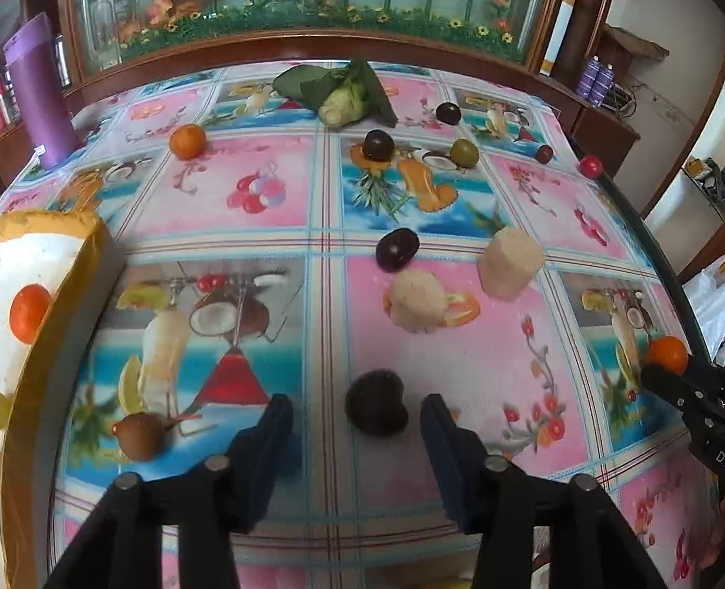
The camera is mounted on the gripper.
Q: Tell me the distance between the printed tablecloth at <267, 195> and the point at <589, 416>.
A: Roughly 23.9 centimetres in a straight line.
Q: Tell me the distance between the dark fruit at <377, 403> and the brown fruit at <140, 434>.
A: Roughly 9.3 centimetres in a straight line.
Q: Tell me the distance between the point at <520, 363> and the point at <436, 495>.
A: Roughly 8.0 centimetres in a straight line.
